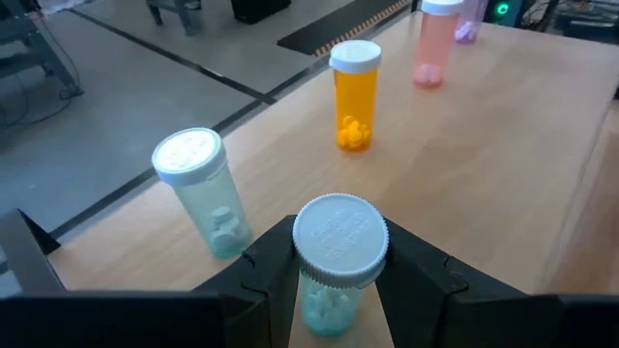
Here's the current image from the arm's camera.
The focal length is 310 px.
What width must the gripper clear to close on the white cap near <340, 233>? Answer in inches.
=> 1 inch.
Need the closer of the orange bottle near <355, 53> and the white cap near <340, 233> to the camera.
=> The white cap.
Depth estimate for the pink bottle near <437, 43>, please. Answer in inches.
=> 9 inches.
